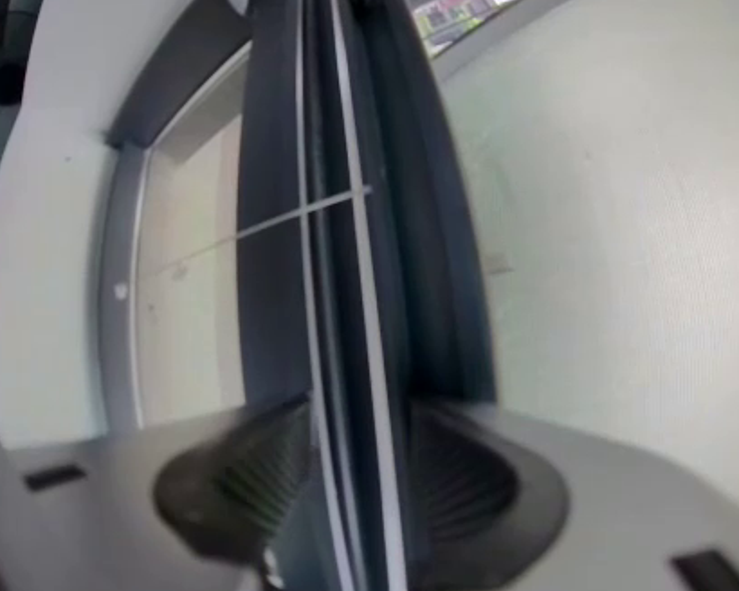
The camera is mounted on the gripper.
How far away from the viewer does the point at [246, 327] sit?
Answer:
17.2 cm or so.
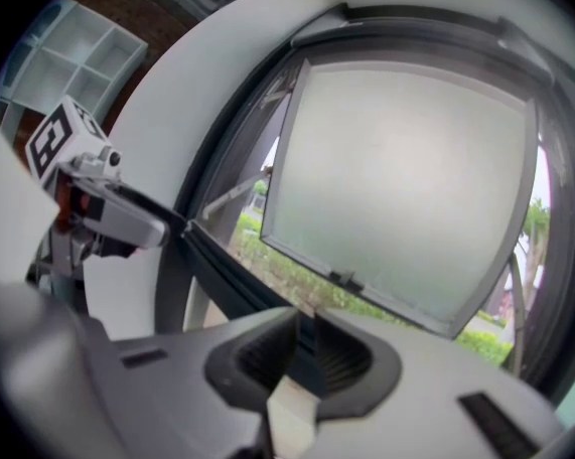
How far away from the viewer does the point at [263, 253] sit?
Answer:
209.4 cm or so.
